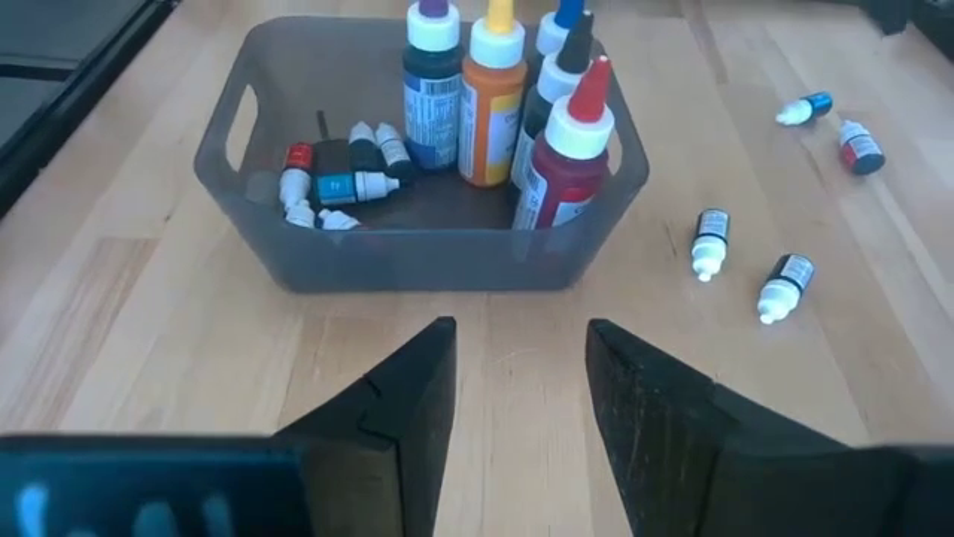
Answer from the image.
how far forward along the tool axis is the tray at pixel x=419, y=246 relative to the finger tips
4.3 inches
right shift needed to reach the tray at pixel x=419, y=246? Yes or no?
No
